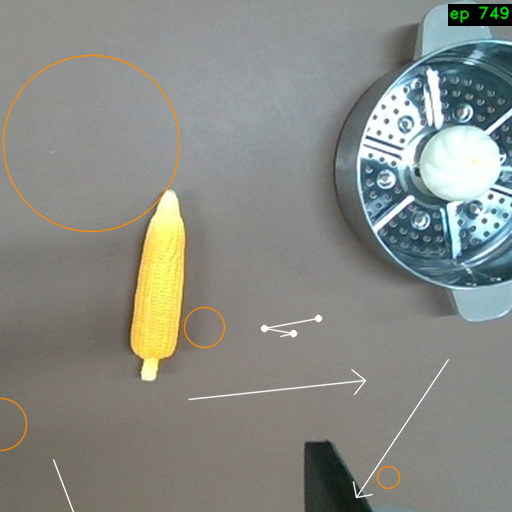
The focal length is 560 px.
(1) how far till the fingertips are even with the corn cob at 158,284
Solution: ~419 millimetres
